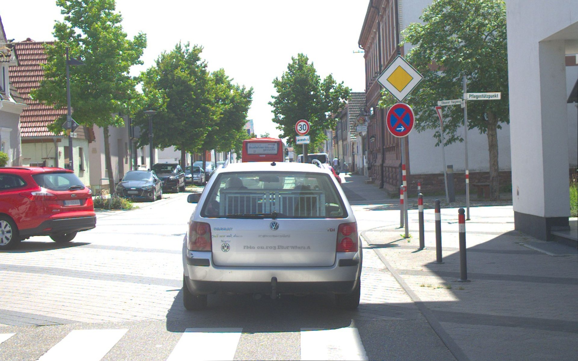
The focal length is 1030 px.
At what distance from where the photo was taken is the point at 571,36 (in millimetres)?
15621

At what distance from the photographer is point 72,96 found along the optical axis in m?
39.4

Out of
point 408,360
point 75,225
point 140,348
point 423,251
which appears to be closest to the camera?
point 408,360

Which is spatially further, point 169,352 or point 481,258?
point 481,258

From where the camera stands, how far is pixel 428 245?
17622 millimetres

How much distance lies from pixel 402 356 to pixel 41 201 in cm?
1134

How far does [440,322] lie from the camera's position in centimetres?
923

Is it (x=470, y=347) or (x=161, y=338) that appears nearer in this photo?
(x=470, y=347)

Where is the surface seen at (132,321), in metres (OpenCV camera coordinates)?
(-1.45, 1.34, 9.65)

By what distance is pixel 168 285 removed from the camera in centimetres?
1232

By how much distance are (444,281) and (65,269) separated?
560 centimetres

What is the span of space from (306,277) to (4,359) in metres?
2.59

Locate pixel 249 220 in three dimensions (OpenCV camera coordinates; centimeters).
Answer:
(-33, 38, 902)

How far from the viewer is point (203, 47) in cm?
6402

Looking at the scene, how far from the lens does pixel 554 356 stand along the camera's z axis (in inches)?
299

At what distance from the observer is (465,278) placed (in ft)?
40.4

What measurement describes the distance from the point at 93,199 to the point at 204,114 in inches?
1841

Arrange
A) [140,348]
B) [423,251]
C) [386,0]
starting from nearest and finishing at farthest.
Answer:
1. [140,348]
2. [423,251]
3. [386,0]

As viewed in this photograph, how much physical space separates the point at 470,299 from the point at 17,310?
4710 mm

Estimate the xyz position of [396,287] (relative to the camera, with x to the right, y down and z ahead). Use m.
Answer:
(1.25, 1.26, 11.80)

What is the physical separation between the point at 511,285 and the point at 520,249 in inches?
168

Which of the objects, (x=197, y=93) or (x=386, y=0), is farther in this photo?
(x=197, y=93)

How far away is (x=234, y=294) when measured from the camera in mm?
8921
